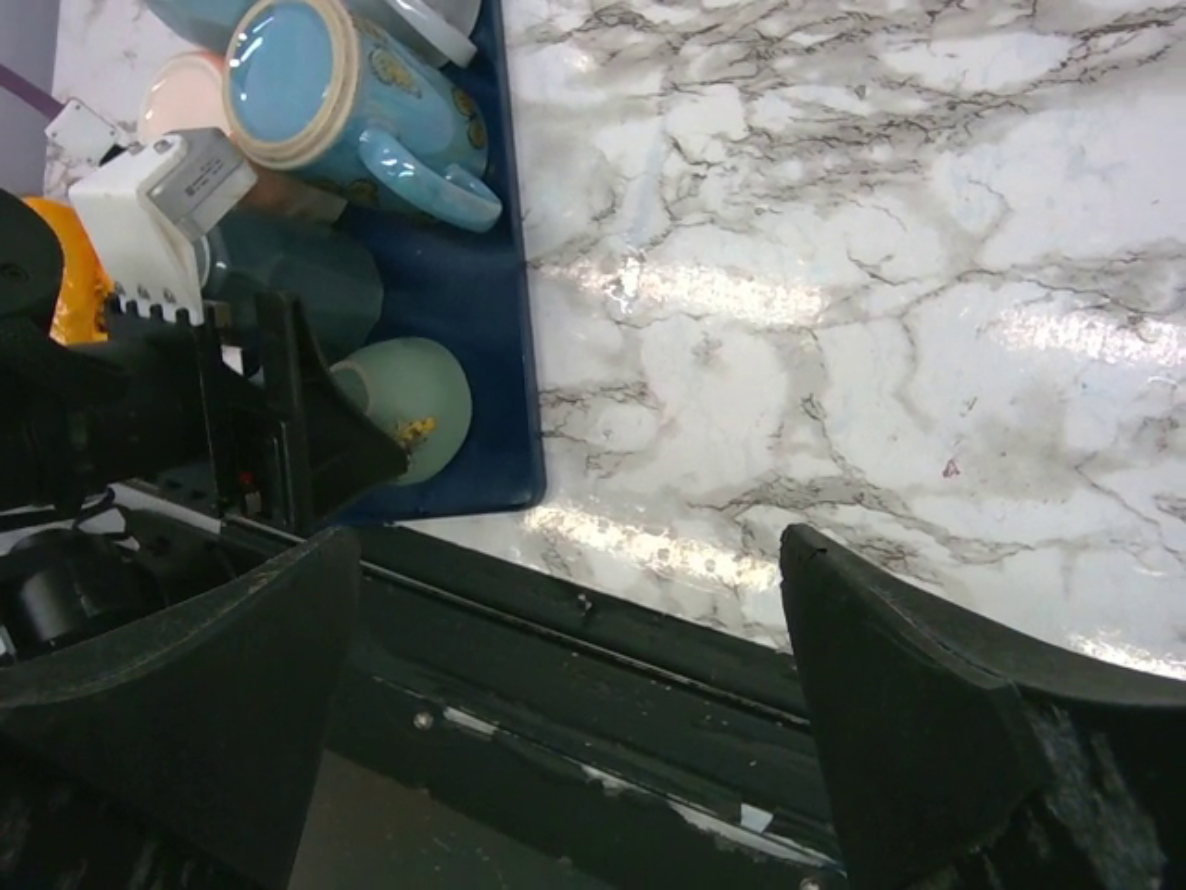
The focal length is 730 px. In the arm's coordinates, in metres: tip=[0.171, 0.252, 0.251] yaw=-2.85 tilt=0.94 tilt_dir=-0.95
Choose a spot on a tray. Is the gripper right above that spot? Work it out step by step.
Tray: at (473, 371)
Going straight down, the gripper lands at: (777, 487)
Error right in the picture: about -0.174 m
Error up in the picture: about 0.066 m
Picture right, in the arm's axes = (cos(yaw), sin(yaw)) = (cos(-2.85), sin(-2.85)) = (-0.958, -0.287)
Picture up, in the arm's axes = (-sin(yaw), cos(yaw)) = (0.287, -0.958)
Move = error right * picture right + error up * picture up = -0.174 * (-0.958, -0.287) + 0.066 * (0.287, -0.958) = (0.186, -0.013) m
Goal = tip + move = (0.171, 0.252) + (0.186, -0.013) = (0.357, 0.239) m
Distance to move = sqrt(0.186^2 + (-0.013)^2) = 0.186 m
Lined up (within 0.02 m)? 0.186 >= 0.02, so no
